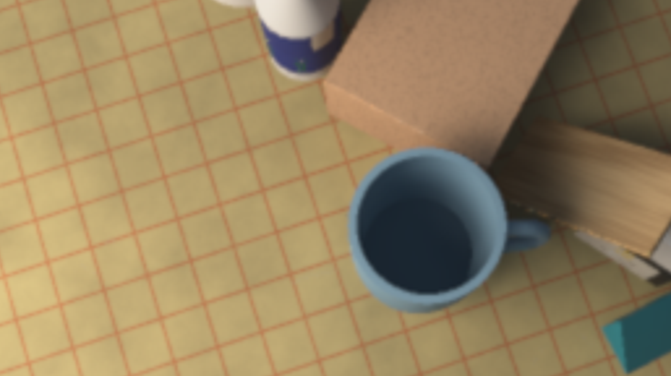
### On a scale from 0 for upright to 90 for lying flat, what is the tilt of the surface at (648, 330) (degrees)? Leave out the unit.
32

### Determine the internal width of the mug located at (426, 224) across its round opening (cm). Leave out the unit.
8

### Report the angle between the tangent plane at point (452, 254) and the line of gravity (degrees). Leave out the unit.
90

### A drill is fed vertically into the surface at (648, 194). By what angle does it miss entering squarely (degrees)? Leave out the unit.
42

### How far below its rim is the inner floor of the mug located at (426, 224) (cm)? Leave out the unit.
12

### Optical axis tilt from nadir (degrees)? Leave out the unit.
11

